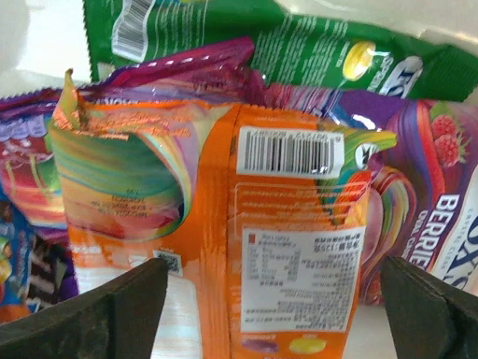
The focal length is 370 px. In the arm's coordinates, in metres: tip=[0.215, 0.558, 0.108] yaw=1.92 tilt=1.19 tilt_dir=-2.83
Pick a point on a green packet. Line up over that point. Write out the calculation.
Green packet: pixel (133, 26)
Where the gripper would land: (273, 262)
Offset right in the picture ≈ -0.062 m
Offset up in the picture ≈ 0.101 m
Picture right, in the arm's axes = (cos(yaw), sin(yaw)) = (cos(1.92), sin(1.92)) = (-0.342, 0.940)
Picture up, in the arm's axes = (-sin(yaw), cos(yaw)) = (-0.940, -0.342)
Move = offset right × picture right + offset up × picture up = -0.062 × (-0.342, 0.940) + 0.101 × (-0.940, -0.342) = (-0.074, -0.093) m
New position = tip + move = (0.215, 0.558) + (-0.074, -0.093) = (0.141, 0.465) m
Distance to move = √((-0.074)² + (-0.093)²) = 0.119 m
Lined up before the move (within 0.02 m)? 0.119 ≥ 0.02, so no
